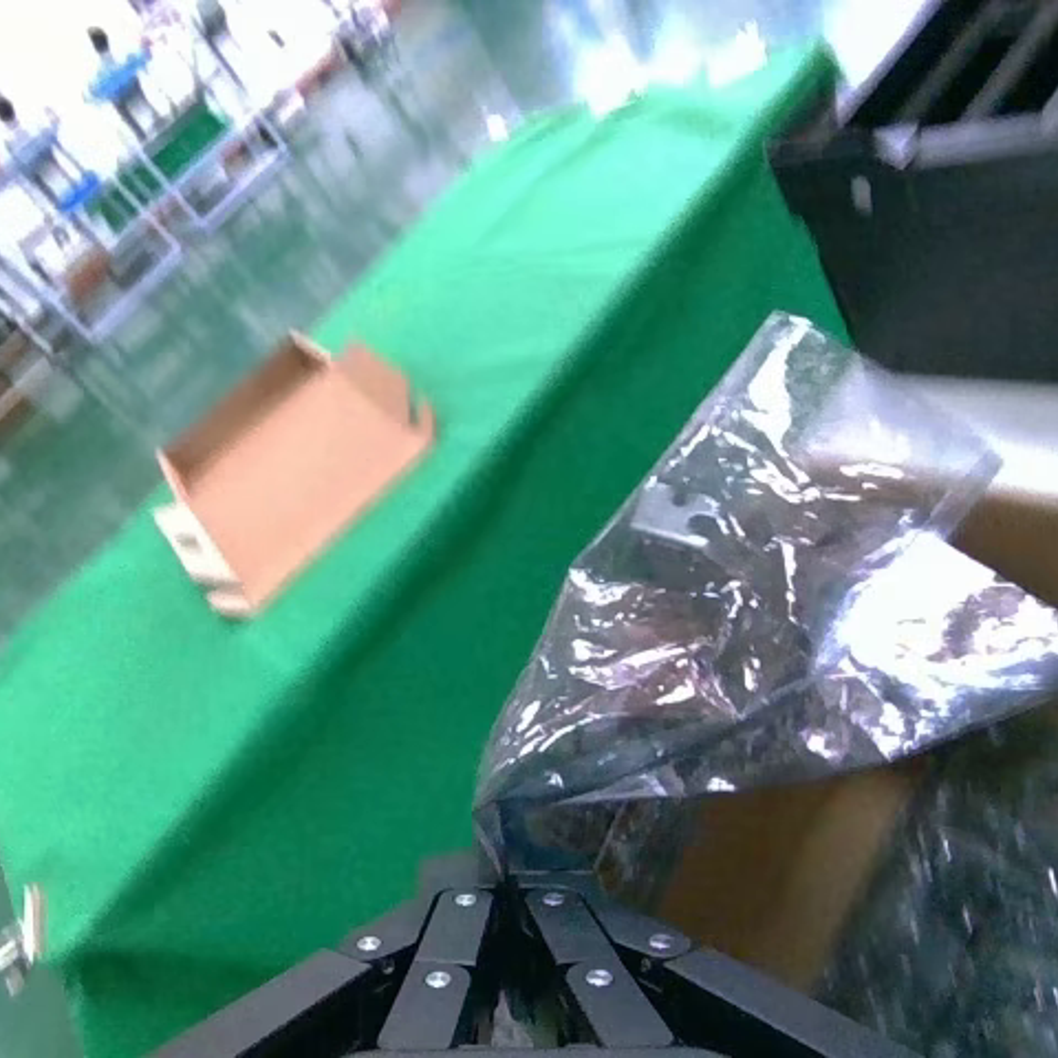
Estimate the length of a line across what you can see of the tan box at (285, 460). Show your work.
Physical span ≈ 29.7 cm
Endpoints: (179, 559), (389, 364)
Span in pixels = sqrt((389 - 179)^2 + (559 - 364)^2) = 287 px
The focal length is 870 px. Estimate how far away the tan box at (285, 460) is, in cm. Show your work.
Distance = focal length * physical span / span in pixels = 870 * 29.7 / 287 = 90.0 cm
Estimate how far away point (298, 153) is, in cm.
664.6
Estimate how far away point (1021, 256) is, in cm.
40.0
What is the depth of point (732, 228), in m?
0.881
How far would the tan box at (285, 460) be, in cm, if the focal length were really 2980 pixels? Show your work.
Distance = focal length * physical span / span in pixels = 2980 * 29.7 / 287 = 308.4 cm
